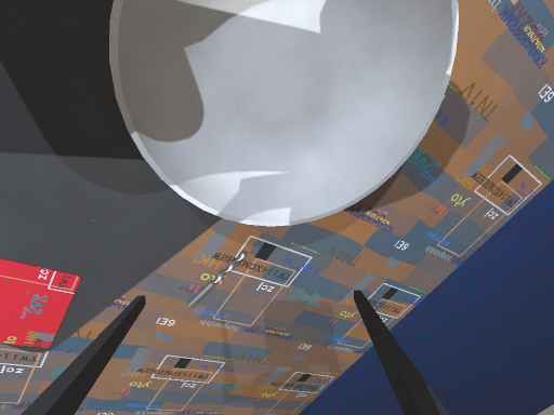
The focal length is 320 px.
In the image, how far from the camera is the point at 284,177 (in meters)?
0.202

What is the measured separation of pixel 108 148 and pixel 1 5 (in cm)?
7.4

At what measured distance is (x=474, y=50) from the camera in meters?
0.203

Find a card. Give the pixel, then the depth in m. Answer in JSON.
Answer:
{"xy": [33, 303], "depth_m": 0.230}

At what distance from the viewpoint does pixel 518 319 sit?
1.899 m

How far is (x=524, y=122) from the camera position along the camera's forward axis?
24.6 cm

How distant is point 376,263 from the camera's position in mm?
299

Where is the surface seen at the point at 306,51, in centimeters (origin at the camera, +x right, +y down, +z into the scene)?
(1.6, -8.6, 17.5)

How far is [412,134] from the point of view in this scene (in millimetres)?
181

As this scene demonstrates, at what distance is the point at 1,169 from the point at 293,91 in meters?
0.169

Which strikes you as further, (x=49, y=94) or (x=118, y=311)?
(x=118, y=311)

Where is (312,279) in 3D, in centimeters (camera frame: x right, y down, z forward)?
(3.2, 6.6, 29.1)

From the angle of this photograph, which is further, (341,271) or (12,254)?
(341,271)

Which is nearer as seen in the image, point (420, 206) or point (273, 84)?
point (273, 84)

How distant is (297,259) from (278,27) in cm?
17.6

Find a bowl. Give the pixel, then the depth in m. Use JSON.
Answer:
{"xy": [279, 97], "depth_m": 0.185}

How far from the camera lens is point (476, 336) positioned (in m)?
1.897

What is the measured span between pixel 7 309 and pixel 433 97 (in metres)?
0.312

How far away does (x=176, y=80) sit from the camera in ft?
0.524
